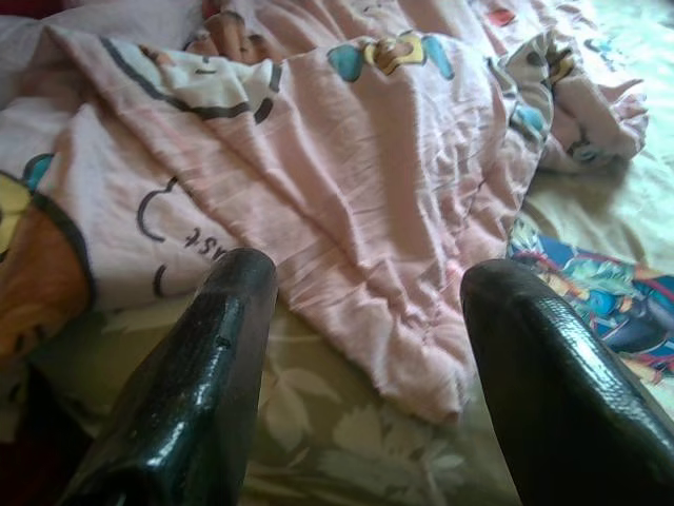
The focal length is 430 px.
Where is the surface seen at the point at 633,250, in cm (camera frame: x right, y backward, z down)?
(30.0, -42.9, -0.1)

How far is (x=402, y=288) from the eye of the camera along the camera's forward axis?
311 mm

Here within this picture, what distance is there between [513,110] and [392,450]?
0.341 meters

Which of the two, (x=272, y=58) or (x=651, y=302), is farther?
(x=272, y=58)

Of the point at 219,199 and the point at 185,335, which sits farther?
the point at 219,199

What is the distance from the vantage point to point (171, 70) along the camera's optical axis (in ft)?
1.162

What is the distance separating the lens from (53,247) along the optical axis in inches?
9.97

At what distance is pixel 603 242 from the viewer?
430 millimetres

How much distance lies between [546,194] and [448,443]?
0.296 metres

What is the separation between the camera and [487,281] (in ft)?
0.302

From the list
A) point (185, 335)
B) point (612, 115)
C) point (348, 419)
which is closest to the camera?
point (185, 335)

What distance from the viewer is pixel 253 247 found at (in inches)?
11.91

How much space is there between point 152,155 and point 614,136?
18.25 inches

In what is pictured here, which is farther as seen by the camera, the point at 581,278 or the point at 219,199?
the point at 581,278

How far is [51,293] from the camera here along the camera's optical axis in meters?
0.248

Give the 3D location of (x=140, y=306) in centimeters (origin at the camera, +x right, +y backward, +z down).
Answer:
(-13.4, -29.0, 3.7)

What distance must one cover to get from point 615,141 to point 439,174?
9.47 inches

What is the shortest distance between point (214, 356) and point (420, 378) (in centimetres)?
23.6

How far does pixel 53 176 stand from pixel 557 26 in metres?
0.841

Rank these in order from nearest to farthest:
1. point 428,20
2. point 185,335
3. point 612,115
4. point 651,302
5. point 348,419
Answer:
point 185,335
point 348,419
point 651,302
point 612,115
point 428,20

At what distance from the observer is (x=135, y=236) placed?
0.906 ft

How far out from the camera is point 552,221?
42.9 centimetres

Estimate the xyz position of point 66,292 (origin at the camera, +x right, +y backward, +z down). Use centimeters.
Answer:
(-16.1, -25.2, 2.4)
